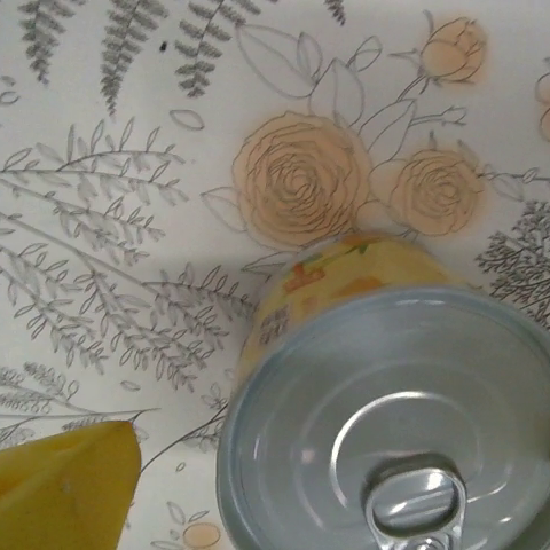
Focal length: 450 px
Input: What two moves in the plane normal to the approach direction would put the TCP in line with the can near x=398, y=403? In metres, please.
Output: 0.010 m right / 0.014 m up
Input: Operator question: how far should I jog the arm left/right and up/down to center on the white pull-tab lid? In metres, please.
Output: 0.014 m right / 0.008 m down
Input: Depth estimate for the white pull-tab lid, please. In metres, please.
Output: 0.090 m
